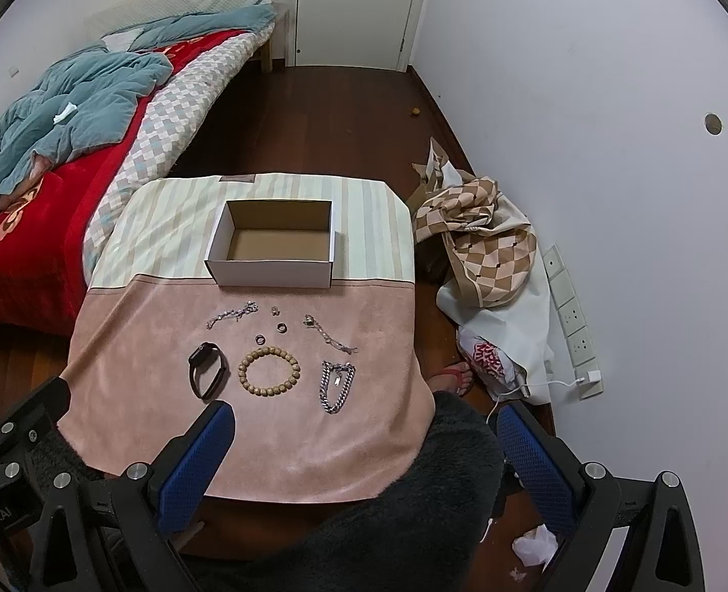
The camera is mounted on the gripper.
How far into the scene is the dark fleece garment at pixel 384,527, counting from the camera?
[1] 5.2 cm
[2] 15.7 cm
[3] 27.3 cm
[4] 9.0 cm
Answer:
3
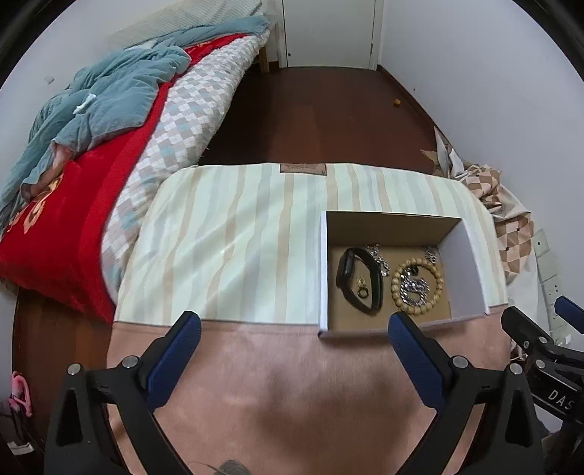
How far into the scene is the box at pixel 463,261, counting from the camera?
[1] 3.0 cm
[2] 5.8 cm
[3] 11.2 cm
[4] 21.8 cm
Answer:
4
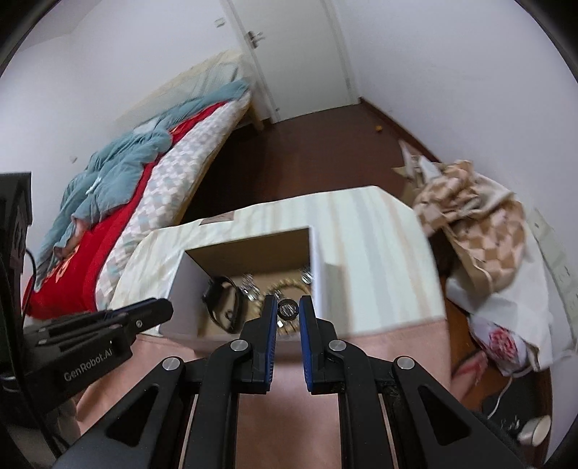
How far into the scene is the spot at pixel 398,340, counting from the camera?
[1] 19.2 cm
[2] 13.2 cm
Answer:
1
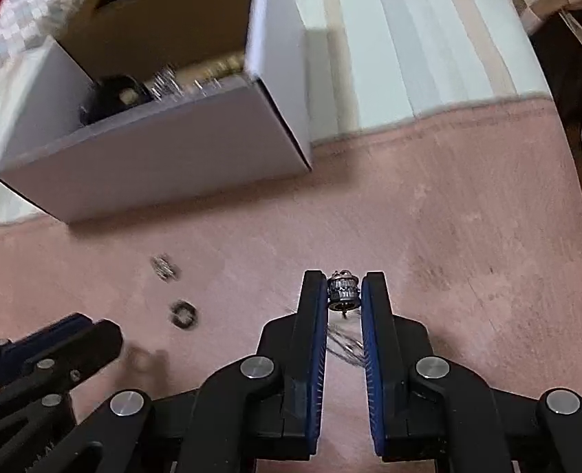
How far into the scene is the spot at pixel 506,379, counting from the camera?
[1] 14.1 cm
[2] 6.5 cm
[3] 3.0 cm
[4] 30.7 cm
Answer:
1
